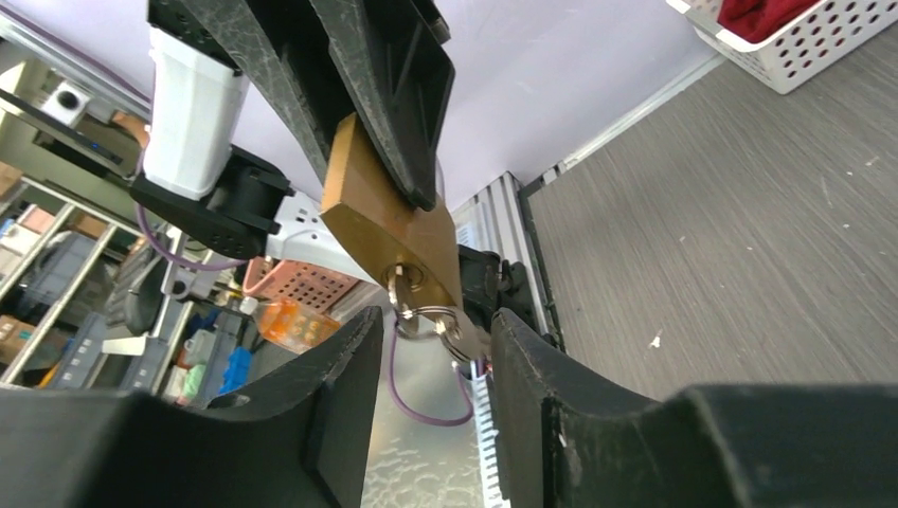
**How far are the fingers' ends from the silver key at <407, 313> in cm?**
1.0 cm

